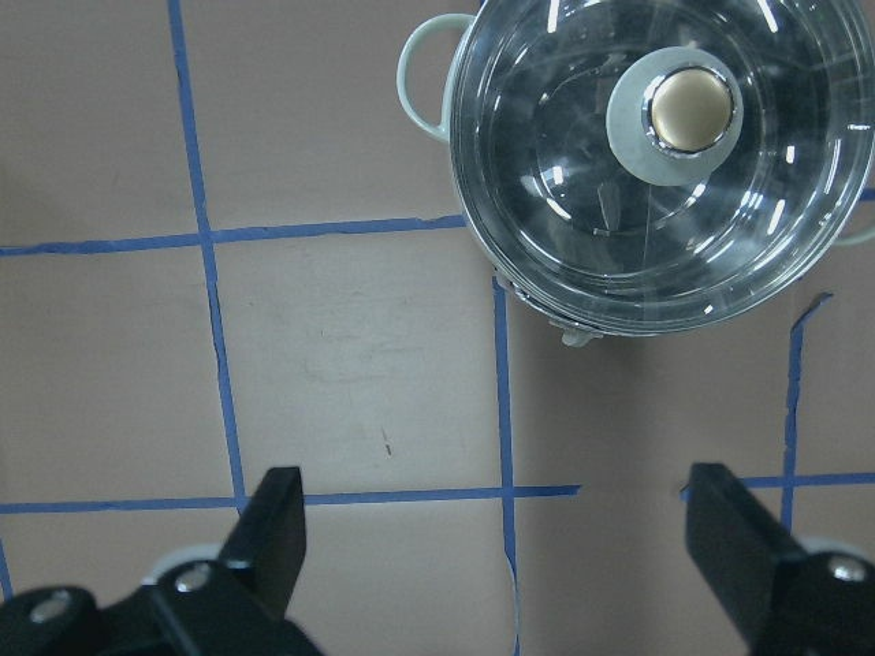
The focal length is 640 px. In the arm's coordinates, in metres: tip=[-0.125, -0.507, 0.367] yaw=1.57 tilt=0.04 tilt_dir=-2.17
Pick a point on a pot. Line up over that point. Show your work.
Pot: pixel (661, 157)
Spot straight below the gripper: (486, 288)
Error right in the picture ≈ 0.086 m
Error up in the picture ≈ 0.089 m
Picture right, in the arm's axes = (cos(yaw), sin(yaw)) = (cos(1.57), sin(1.57)) = (0.001, 1.000)
Picture up, in the arm's axes = (-sin(yaw), cos(yaw)) = (-1.000, 0.001)
Move = error right · picture right + error up · picture up = 0.086 · (0.001, 1.000) + 0.089 · (-1.000, 0.001) = (-0.089, 0.086) m
Target = tip + move = (-0.125, -0.507) + (-0.089, 0.086) = (-0.214, -0.421) m
Length of the move = √((-0.089)² + 0.086²) = 0.124 m
Lined up to begin with (within 0.02 m)? 0.124 ≥ 0.02, so no
